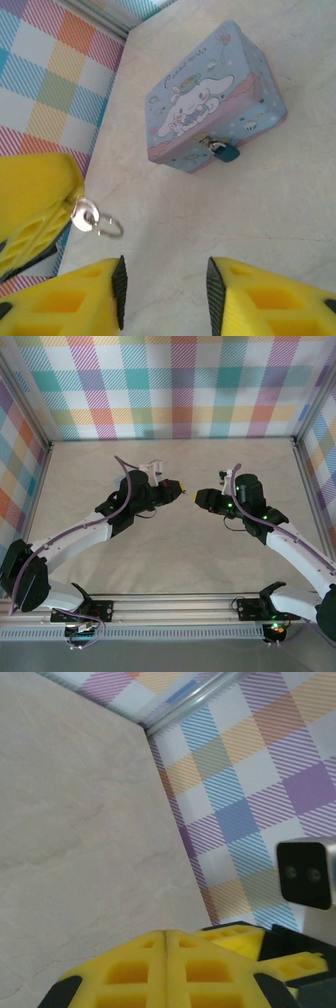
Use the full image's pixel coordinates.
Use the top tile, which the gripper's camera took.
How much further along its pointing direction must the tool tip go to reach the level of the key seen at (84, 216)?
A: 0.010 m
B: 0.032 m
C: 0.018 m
B
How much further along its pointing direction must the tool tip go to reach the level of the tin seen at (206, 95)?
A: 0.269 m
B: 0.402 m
A
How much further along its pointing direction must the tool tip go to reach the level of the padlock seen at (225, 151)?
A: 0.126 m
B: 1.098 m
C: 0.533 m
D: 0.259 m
D
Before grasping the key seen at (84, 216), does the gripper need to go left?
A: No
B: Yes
B
